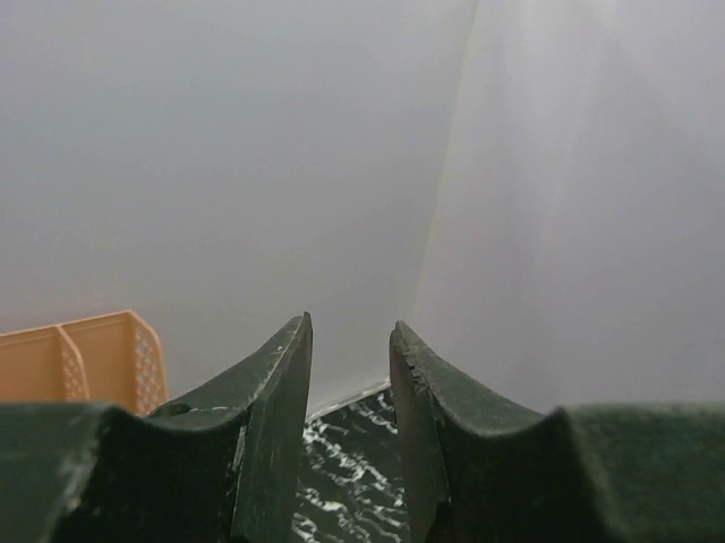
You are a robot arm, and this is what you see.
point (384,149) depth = 77.5cm
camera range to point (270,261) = 70.3cm
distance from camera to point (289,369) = 10.1cm
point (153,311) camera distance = 60.0cm
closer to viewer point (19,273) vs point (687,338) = point (19,273)
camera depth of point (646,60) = 59.0cm
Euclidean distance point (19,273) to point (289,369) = 52.1cm
